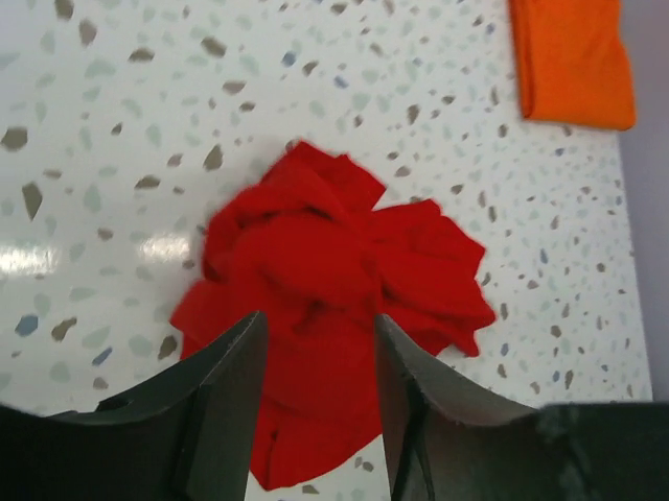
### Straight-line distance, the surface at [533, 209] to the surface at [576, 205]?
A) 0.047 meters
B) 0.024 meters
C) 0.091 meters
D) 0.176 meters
C

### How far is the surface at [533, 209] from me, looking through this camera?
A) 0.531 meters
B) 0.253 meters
A

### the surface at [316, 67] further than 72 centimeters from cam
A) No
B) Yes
A

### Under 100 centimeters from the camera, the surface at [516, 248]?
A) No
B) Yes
B

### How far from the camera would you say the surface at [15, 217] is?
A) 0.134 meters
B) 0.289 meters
B

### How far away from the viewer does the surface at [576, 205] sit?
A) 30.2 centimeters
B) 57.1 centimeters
B

